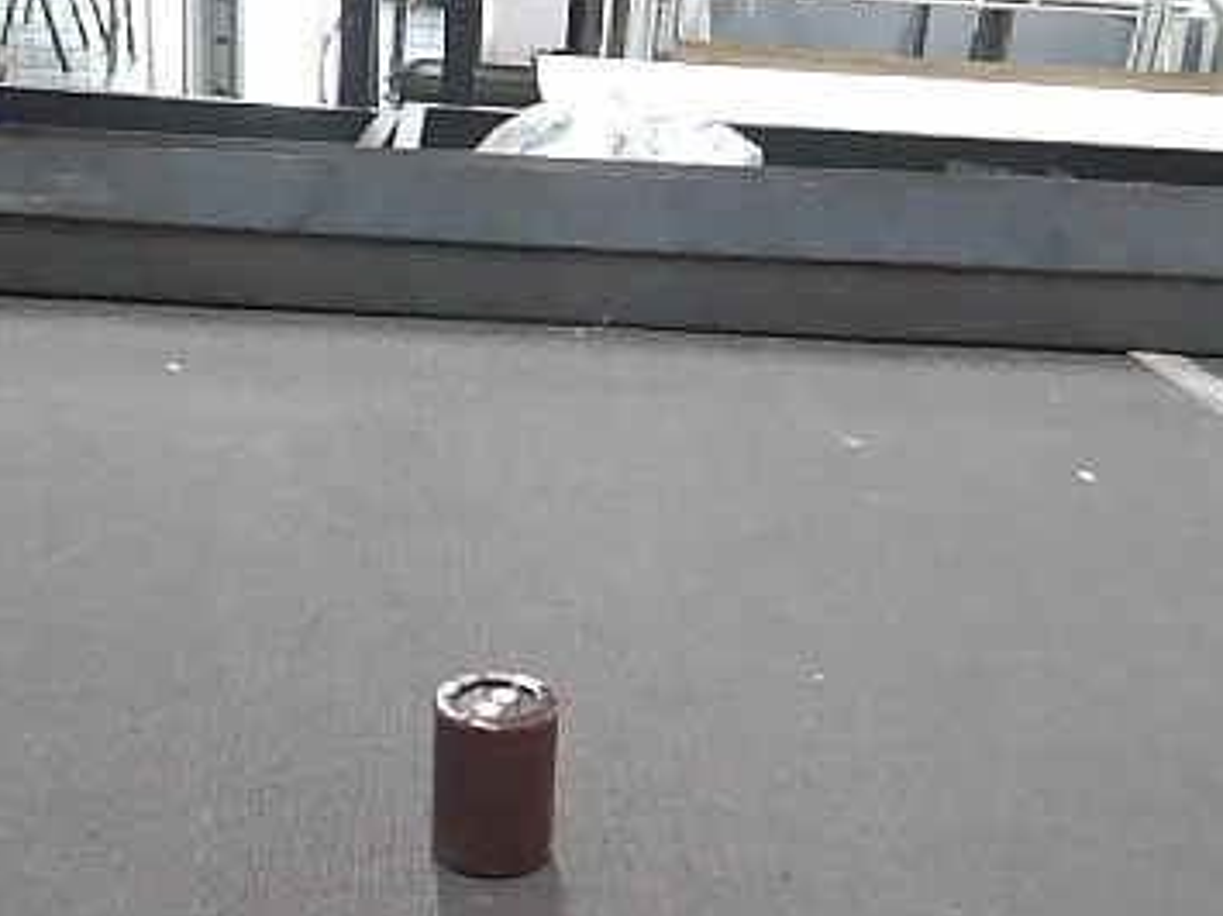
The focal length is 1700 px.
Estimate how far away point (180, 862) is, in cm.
40.8
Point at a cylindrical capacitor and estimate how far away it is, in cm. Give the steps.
Position in the image: (497, 776)
Opposite edges: (492, 877), (499, 674)
Size in pixels = √((499 − 492)² + (877 − 674)²) = 203 px
Actual size ≈ 4.9 cm
Depth = focal length × actual size / size in pixels = 1700 × 4.9 / 203 = 41.0 cm
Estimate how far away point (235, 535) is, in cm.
60.4
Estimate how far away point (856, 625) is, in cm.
56.1
